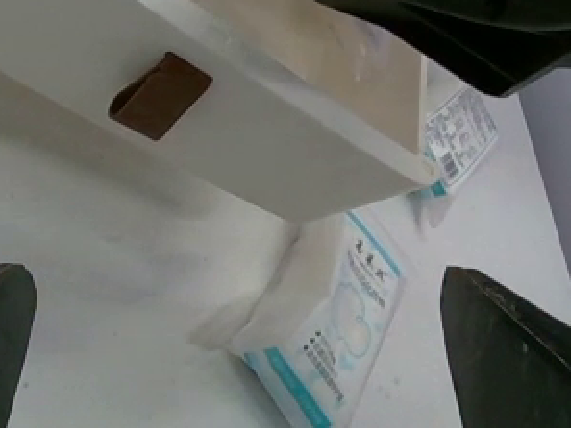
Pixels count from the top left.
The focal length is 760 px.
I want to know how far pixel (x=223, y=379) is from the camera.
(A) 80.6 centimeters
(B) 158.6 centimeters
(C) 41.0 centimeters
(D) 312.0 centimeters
C

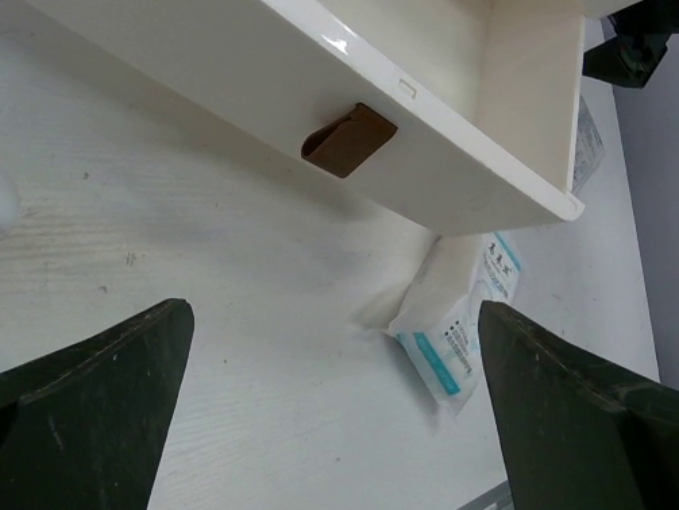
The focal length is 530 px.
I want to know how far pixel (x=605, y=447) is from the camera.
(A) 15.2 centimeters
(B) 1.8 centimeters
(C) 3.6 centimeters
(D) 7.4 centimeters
D

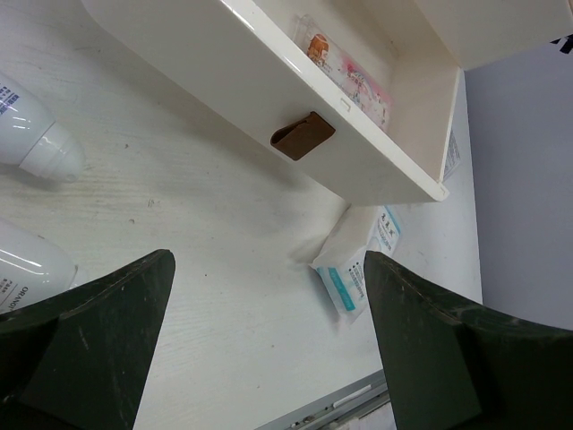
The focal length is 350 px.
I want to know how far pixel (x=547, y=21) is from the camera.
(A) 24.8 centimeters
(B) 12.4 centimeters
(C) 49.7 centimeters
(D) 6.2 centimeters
A

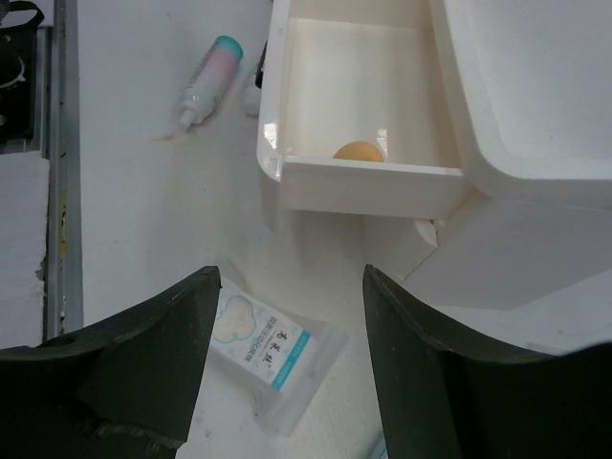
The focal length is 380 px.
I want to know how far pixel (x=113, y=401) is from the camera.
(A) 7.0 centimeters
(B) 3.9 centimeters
A

